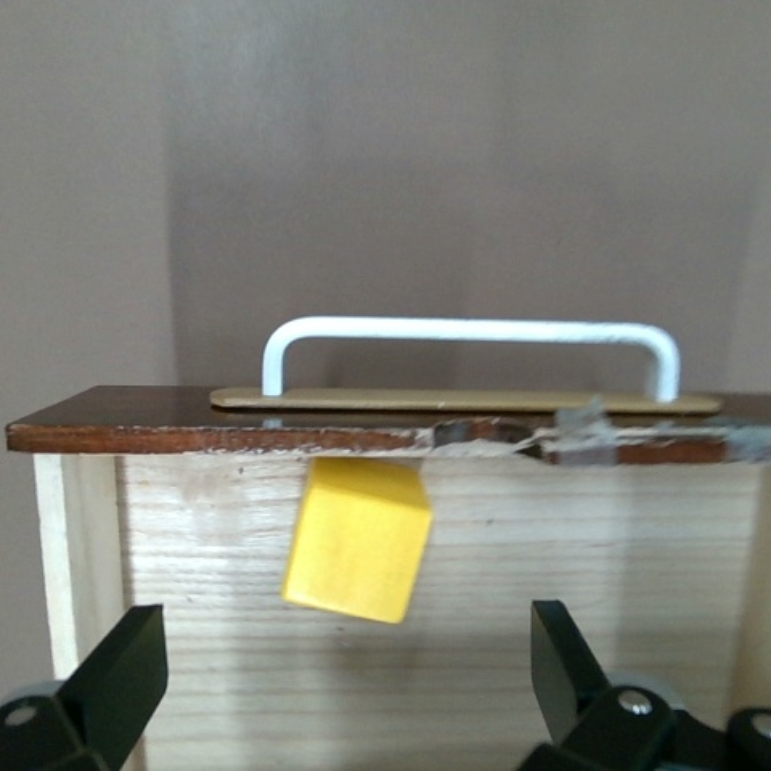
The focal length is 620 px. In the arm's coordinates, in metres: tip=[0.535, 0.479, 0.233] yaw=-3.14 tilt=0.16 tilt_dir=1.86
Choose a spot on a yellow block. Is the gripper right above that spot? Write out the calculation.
Yellow block: pixel (365, 513)
Going straight down, the gripper lands at: (349, 498)
Gap right in the image ≈ 0.006 m
Gap up in the image ≈ -0.006 m
Image right, in the arm's axes = (cos(yaw), sin(yaw)) = (cos(-3.14), sin(-3.14)) = (-1.000, -0.002)
Image up, in the arm's axes = (-sin(yaw), cos(yaw)) = (0.002, -1.000)
Move = gap right × image right + gap up × image up = 0.006 × (-1.000, -0.002) + (-0.006) × (0.002, -1.000) = (-0.006, 0.006) m
New position = tip + move = (0.535, 0.479) + (-0.006, 0.006) = (0.529, 0.485) m
Length of the move = √((-0.006)² + 0.006²) = 0.008 m
Lined up (within 0.02 m)? 0.008 < 0.02, so yes
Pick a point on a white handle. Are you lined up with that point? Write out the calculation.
White handle: pixel (376, 328)
Going straight down, the gripper lands at: (349, 498)
Gap right in the image ≈ 0.012 m
Gap up in the image ≈ 0.058 m
Image right, in the arm's axes = (cos(yaw), sin(yaw)) = (cos(-3.14), sin(-3.14)) = (-1.000, -0.002)
Image up, in the arm's axes = (-sin(yaw), cos(yaw)) = (0.002, -1.000)
Move = gap right × image right + gap up × image up = 0.012 × (-1.000, -0.002) + 0.058 × (0.002, -1.000) = (-0.012, -0.058) m
New position = tip + move = (0.535, 0.479) + (-0.012, -0.058) = (0.523, 0.421) m
Length of the move = √((-0.012)² + (-0.058)²) = 0.059 m
Lined up (within 0.02 m)? 0.059 ≥ 0.02, so no
